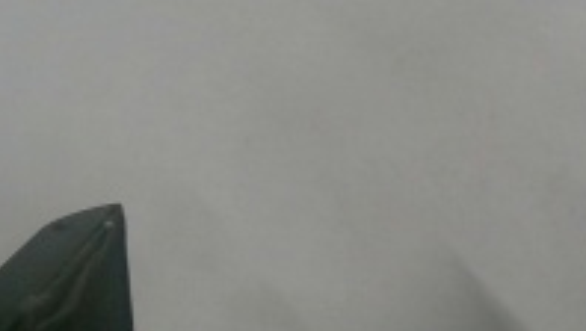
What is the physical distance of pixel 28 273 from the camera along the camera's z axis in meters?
0.075

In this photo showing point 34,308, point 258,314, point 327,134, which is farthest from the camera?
point 327,134

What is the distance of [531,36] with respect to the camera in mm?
161

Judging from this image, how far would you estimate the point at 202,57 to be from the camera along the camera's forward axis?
0.500ft

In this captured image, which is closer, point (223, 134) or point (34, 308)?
point (34, 308)

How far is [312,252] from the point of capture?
0.429 ft

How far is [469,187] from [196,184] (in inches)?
2.32

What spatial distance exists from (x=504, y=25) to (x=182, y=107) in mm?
83

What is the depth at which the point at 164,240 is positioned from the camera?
0.130 metres

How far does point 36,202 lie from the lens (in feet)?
0.434

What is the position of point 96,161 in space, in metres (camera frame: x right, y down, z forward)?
(-0.042, -0.001, 0.138)

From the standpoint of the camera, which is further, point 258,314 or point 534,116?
point 534,116

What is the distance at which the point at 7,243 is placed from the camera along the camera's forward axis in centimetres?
12.8

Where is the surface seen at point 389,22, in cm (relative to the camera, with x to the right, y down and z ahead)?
(2.4, -3.5, 16.0)

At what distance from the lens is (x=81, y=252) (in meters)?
0.081

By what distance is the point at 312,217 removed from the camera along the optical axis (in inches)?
5.30

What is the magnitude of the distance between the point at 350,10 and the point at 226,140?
0.048m

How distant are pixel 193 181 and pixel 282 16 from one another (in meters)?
0.049

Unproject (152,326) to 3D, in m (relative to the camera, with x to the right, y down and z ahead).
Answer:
(-0.027, 0.031, 0.122)

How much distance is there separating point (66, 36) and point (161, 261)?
61mm

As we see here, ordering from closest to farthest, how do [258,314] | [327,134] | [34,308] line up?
[34,308]
[258,314]
[327,134]
